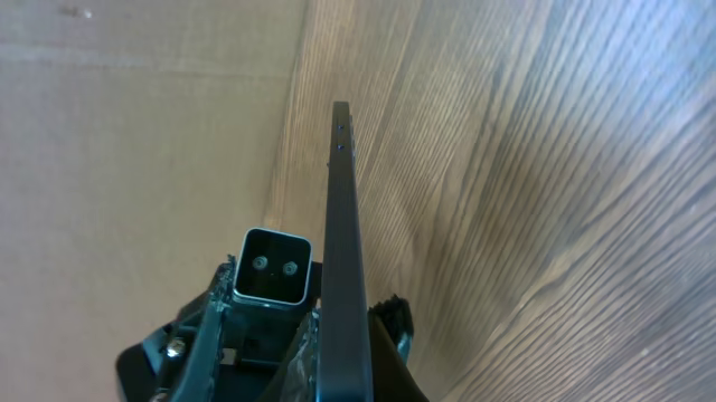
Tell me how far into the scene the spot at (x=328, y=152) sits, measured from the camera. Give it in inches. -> 18.2
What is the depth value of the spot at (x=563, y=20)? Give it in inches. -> 10.1
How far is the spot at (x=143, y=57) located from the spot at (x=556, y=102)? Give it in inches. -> 14.8
